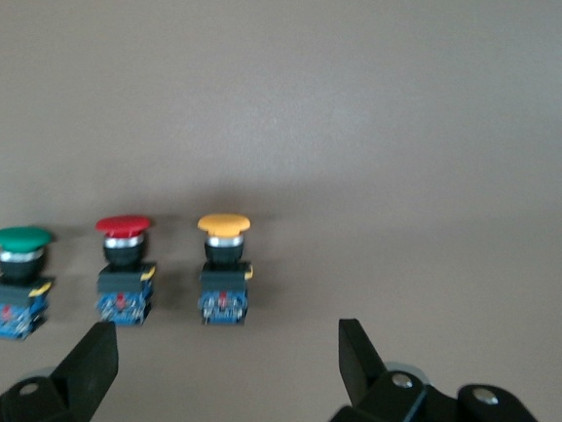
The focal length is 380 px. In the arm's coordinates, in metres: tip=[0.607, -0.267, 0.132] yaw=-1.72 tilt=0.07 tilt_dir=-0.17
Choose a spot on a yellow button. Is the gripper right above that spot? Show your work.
Yellow button: pixel (223, 267)
Spot straight below the gripper: (236, 261)
Offset right in the image ≈ -0.010 m
Offset up in the image ≈ -0.005 m
Image right, in the arm's axes = (cos(yaw), sin(yaw)) = (cos(-1.72), sin(-1.72)) = (-0.149, -0.989)
Image up, in the arm's axes = (-sin(yaw), cos(yaw)) = (0.989, -0.149)
Move = offset right · image right + offset up · image up = -0.010 · (-0.149, -0.989) + (-0.005) · (0.989, -0.149) = (-0.003, 0.011) m
Target = tip + move = (0.607, -0.267) + (-0.003, 0.011) = (0.604, -0.256) m
Distance to move = √((-0.003)² + 0.011²) = 0.011 m
Lined up (within 0.02 m)? 0.011 < 0.02, so yes
